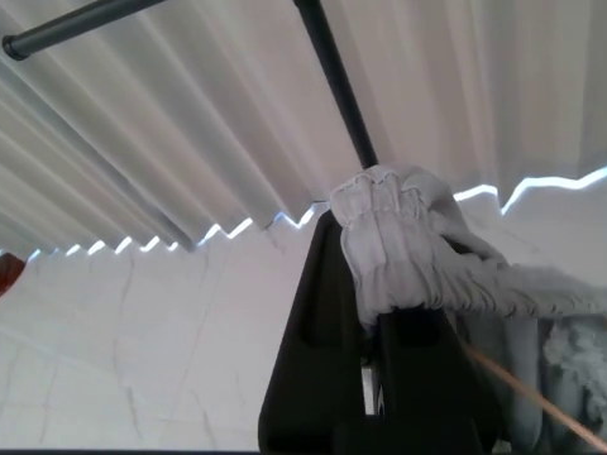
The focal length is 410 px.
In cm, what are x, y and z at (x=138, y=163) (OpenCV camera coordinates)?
(-63.9, -24.8, 161.5)

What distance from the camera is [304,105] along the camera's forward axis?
1280 millimetres

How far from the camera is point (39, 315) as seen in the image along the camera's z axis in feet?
6.922

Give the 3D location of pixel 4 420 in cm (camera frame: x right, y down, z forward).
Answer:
(-124.7, 80.7, 173.5)

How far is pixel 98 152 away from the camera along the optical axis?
5.158 feet

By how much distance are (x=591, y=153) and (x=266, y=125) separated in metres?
1.044

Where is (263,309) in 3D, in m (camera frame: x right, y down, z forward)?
(-0.148, 0.312, 1.568)

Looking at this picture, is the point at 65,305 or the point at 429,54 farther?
the point at 65,305

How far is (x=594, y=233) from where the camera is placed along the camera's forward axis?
1223 millimetres

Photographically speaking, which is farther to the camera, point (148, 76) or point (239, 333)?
point (239, 333)

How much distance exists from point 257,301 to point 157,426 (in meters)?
0.556

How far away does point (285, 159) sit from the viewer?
59.88 inches

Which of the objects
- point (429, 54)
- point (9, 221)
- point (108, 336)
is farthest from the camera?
point (9, 221)

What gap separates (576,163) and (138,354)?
175.7 centimetres

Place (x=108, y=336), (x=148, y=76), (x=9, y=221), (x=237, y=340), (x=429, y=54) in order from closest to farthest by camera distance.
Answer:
(x=429, y=54) → (x=148, y=76) → (x=237, y=340) → (x=108, y=336) → (x=9, y=221)

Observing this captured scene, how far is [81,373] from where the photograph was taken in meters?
1.736

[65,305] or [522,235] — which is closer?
[522,235]

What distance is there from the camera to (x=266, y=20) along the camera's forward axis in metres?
1.075

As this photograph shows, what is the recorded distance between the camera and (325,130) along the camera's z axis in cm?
135.9

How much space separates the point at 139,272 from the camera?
2.005 metres

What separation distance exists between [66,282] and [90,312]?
358 millimetres

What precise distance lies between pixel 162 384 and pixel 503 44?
1583mm

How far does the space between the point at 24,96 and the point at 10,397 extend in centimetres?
129.0
